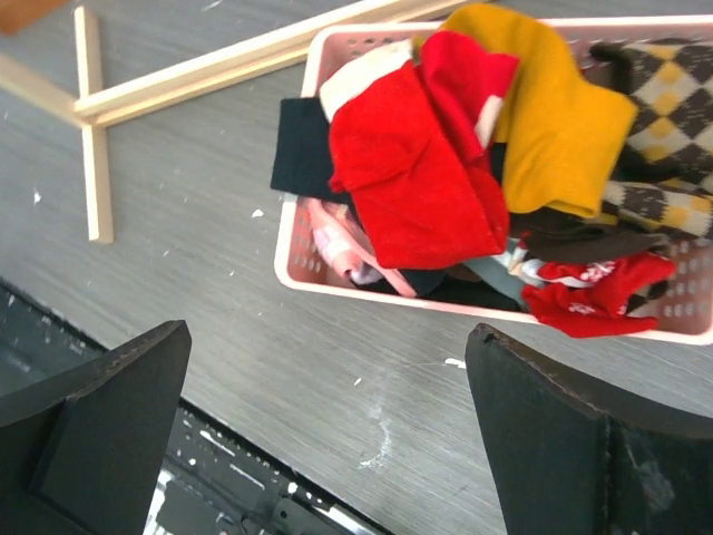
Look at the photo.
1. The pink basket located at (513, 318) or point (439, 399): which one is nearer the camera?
pink basket located at (513, 318)
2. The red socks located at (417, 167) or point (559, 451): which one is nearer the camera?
point (559, 451)
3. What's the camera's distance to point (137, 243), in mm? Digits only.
492
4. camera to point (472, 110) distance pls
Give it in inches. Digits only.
11.4
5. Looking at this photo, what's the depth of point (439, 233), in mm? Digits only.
285
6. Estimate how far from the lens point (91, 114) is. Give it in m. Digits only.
0.490
